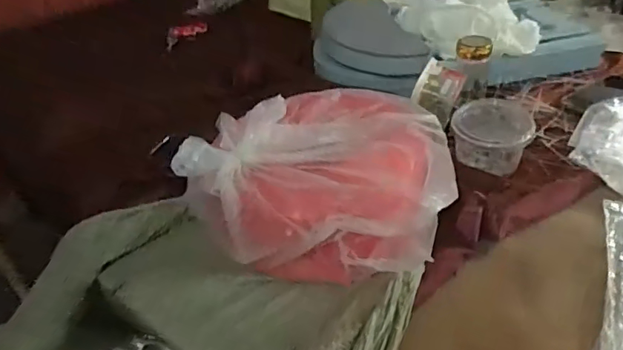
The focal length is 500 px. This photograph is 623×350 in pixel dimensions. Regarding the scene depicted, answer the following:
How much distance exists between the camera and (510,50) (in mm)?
861

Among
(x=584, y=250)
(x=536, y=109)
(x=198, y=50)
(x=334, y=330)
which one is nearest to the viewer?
(x=334, y=330)

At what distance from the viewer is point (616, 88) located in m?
0.855

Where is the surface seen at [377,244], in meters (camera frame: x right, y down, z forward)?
(0.071, 0.074, 0.529)

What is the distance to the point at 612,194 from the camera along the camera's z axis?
0.643 meters

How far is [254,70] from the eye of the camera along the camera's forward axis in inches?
38.77

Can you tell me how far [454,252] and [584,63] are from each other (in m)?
0.512

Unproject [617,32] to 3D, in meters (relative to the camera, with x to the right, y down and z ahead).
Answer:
(0.815, -0.380, 1.321)

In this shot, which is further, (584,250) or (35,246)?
(35,246)

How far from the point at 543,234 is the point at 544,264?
0.046 metres

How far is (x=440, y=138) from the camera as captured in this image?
24.29 inches

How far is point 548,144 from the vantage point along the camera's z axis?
29.16 inches

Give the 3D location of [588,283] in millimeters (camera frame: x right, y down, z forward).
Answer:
(312, 122, 558)

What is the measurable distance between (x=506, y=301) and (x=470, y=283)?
0.139 ft

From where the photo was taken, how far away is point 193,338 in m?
0.543

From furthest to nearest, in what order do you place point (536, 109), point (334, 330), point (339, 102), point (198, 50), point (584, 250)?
point (198, 50)
point (536, 109)
point (339, 102)
point (584, 250)
point (334, 330)

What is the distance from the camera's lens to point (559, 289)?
1.849 feet

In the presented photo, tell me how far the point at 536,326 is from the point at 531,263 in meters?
0.083

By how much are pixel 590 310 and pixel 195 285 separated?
1.470 feet

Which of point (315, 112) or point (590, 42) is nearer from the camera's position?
point (315, 112)

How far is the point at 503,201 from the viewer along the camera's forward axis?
2.162 ft

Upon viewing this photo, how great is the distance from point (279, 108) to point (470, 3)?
0.510 m
